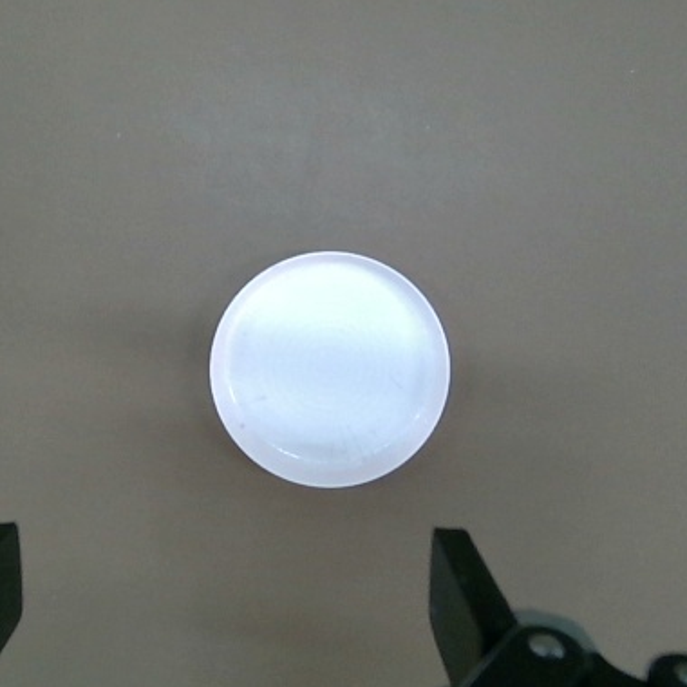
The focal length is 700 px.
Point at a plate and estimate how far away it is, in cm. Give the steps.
Location: (329, 351)
Edges: (210, 369), (449, 369)
Span in the image = 449 - 210 = 239 px
True span ≈ 18.4 cm
Depth = focal length · true span / span in the image = 700 · 18.4 / 239 = 53.9 cm
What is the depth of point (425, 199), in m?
0.544
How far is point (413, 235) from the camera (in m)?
0.546
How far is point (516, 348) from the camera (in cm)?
55.0
